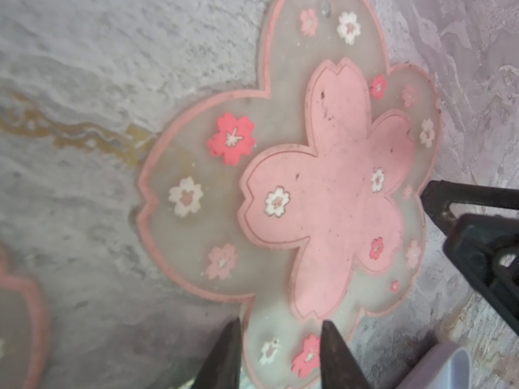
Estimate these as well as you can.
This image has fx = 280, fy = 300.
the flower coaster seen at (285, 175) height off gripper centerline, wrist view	4.4 cm up
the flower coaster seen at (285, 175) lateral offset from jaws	0.3 cm to the right
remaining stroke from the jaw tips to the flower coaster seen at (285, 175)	2.7 cm
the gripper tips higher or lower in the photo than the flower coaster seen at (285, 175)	lower
